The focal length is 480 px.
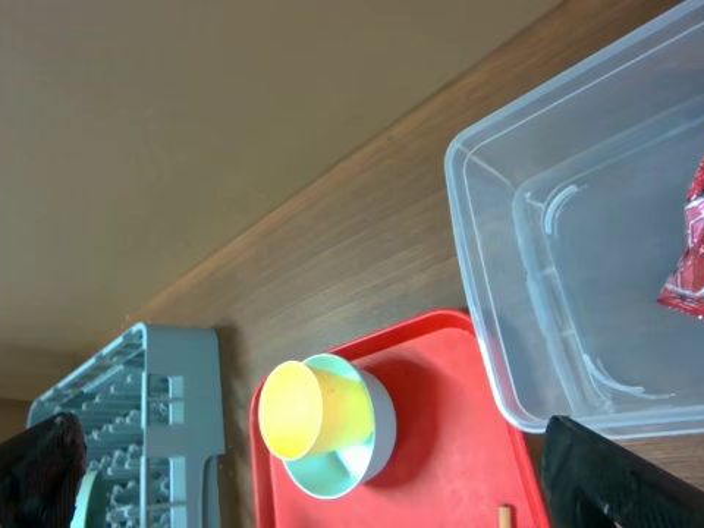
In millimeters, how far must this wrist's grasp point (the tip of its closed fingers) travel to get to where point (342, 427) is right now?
283

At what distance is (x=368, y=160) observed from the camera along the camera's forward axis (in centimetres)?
50.7

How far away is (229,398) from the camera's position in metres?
0.586

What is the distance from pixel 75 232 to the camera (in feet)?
1.879

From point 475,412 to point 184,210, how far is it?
0.404 m

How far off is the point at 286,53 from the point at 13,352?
2.911 feet

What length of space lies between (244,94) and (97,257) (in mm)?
359

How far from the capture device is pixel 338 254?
0.509m

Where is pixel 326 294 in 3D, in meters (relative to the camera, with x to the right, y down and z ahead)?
(-0.028, 0.032, 0.508)

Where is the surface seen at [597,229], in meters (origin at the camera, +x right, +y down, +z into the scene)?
(0.167, -0.024, 0.339)

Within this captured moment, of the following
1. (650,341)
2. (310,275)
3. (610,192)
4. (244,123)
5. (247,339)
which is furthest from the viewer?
(247,339)

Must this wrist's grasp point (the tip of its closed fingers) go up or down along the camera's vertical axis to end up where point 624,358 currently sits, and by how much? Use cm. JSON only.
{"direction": "down", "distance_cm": 2.5}

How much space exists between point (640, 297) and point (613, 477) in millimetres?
276

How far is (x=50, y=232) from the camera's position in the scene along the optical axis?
0.563 m

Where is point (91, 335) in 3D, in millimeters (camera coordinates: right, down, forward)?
(-502, 138, 877)

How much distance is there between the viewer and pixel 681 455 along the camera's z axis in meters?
0.287

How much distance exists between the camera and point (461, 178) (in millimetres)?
310

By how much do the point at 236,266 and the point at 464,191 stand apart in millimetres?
402

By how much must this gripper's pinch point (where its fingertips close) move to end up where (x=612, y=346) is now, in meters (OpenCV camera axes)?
(0.174, 0.019, 0.224)

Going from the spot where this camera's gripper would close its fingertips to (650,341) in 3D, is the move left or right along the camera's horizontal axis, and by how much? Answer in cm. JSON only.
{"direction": "right", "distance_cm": 19.0}

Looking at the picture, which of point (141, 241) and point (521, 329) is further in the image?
point (141, 241)

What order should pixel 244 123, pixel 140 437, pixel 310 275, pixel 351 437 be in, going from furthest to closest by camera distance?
pixel 140 437
pixel 310 275
pixel 244 123
pixel 351 437

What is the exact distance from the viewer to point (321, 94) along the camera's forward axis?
441 mm

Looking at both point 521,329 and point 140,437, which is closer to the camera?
point 521,329

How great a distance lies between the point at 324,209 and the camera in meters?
0.539

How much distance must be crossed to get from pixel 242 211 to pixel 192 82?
0.715ft
